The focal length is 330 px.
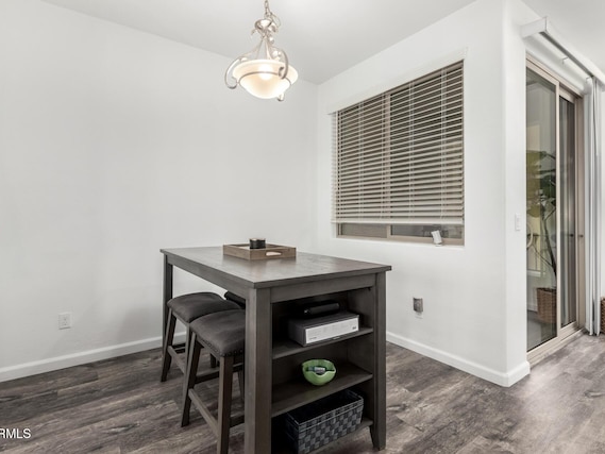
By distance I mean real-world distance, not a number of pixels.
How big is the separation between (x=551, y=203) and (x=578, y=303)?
1.22 metres

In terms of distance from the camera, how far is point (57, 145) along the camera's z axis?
241cm

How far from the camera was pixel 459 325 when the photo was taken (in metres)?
2.52

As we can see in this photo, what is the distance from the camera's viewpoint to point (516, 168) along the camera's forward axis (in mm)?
2311

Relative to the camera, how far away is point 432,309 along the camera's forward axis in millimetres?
2720

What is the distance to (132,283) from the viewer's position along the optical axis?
2727 millimetres

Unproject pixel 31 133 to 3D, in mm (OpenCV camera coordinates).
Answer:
(-1917, -661, 2310)

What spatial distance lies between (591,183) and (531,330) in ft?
5.31

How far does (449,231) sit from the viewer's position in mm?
2703

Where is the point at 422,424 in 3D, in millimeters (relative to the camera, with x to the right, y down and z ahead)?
(649, 1070, 1813)

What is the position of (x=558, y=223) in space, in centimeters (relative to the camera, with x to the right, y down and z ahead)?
(224, -3, 295)

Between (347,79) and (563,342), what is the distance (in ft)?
10.5

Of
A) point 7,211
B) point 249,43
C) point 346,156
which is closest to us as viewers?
point 7,211

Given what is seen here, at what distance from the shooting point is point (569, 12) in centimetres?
247

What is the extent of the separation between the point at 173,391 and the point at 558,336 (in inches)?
125

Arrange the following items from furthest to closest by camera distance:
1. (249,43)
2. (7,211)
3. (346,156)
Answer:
(346,156), (249,43), (7,211)

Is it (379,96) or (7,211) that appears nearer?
(7,211)

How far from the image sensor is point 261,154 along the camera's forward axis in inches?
136

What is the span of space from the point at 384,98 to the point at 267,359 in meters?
2.69

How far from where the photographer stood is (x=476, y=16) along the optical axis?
237cm

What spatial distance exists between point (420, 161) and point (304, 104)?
164 centimetres

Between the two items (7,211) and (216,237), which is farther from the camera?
(216,237)

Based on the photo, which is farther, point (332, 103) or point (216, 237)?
point (332, 103)
